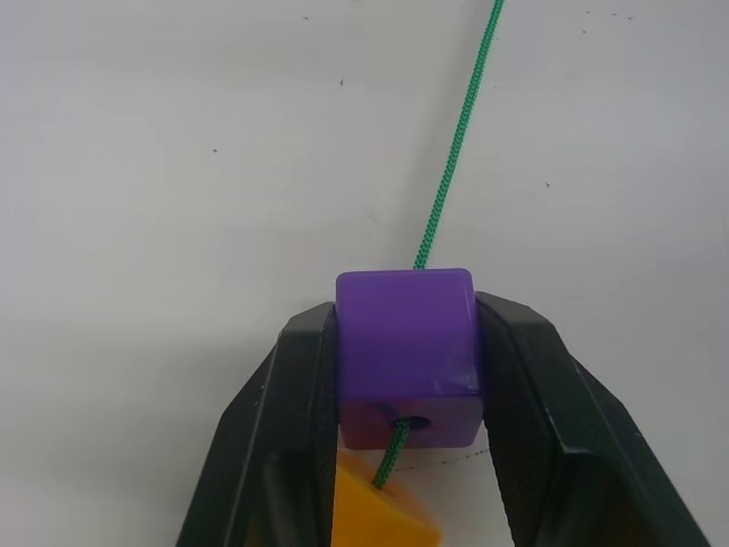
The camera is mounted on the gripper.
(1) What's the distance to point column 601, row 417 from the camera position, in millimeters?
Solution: 62 millimeters
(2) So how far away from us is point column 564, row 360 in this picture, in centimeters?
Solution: 6.8 centimeters
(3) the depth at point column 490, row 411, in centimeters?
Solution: 8.1 centimeters
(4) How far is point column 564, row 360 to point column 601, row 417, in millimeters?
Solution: 10 millimeters
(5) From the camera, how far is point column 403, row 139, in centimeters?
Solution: 13.1 centimeters
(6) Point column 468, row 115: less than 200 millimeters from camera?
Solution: Yes
